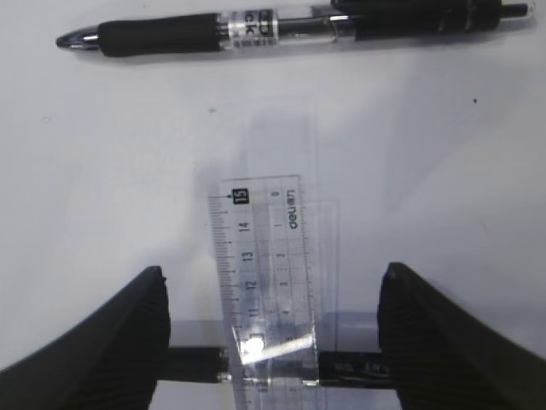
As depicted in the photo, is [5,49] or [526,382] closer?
[526,382]

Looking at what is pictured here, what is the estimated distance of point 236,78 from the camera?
0.142m

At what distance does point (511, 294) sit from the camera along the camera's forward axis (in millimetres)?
144

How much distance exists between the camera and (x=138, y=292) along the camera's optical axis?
0.099 meters

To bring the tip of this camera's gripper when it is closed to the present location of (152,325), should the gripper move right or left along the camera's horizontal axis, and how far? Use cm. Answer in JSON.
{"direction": "left", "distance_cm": 2.9}

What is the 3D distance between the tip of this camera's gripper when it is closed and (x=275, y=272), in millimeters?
11

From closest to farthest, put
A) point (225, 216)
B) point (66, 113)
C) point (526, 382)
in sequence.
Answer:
point (526, 382)
point (225, 216)
point (66, 113)

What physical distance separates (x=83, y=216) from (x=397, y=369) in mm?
116

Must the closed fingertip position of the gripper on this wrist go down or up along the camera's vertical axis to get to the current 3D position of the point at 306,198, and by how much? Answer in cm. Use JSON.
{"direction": "up", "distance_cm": 2.2}

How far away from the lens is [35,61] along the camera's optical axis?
0.481 ft

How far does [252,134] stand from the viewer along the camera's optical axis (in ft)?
0.472

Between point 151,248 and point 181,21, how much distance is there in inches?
3.08

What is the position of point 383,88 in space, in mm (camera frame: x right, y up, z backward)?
(36, 33, -139)

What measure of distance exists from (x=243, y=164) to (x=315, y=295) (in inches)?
2.09

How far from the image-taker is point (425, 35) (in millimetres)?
130

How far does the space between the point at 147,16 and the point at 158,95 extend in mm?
26

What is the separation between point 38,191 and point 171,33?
0.247 feet

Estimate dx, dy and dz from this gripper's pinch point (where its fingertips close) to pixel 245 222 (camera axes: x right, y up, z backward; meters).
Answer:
(-0.008, 0.015, -0.007)

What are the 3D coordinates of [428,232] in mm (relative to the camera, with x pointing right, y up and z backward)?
(53, -15, -144)

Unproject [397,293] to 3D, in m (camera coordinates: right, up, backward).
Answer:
(0.030, -0.026, -0.104)

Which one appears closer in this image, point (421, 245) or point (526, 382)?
point (526, 382)

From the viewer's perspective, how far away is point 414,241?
144 millimetres

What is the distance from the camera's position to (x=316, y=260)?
0.148 m

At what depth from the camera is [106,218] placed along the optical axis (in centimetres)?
15.2

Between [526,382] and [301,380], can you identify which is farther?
[301,380]

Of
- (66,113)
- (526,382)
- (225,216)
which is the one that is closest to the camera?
(526,382)

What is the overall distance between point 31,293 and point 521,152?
180 mm
